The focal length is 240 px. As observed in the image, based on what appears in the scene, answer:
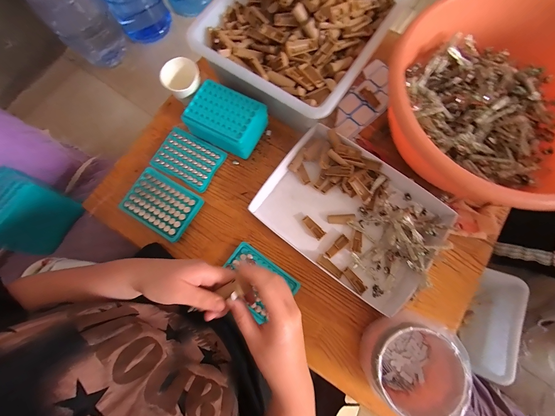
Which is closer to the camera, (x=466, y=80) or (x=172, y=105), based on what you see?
(x=466, y=80)

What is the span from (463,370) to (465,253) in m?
0.198

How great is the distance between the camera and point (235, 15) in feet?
1.424

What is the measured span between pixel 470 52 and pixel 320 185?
0.358 meters

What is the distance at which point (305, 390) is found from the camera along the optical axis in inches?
10.50

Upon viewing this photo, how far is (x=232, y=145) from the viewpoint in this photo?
0.433 m

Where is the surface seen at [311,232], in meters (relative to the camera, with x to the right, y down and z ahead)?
(0.063, 0.045, 0.433)

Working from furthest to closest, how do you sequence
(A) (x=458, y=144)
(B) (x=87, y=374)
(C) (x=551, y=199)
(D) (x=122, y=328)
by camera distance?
1. (A) (x=458, y=144)
2. (C) (x=551, y=199)
3. (D) (x=122, y=328)
4. (B) (x=87, y=374)

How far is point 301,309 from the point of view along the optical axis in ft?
1.369

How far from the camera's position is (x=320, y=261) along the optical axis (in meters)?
0.423

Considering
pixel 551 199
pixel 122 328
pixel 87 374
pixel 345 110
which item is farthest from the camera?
pixel 345 110

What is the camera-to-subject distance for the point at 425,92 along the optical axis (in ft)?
1.409

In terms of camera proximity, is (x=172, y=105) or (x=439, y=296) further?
(x=172, y=105)

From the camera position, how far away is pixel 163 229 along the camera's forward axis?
0.431 m

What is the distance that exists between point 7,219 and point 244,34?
559 mm

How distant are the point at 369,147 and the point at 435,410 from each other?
0.422 meters

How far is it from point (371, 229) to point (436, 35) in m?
0.365

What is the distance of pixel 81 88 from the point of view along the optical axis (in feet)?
3.915

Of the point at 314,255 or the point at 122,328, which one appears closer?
the point at 122,328

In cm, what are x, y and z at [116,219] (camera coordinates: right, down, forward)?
(-31.8, 2.3, 46.6)

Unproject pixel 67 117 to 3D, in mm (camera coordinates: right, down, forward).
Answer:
(-1109, -480, 1250)

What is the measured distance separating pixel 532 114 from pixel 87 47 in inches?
62.55

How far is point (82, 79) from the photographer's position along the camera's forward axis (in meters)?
1.177
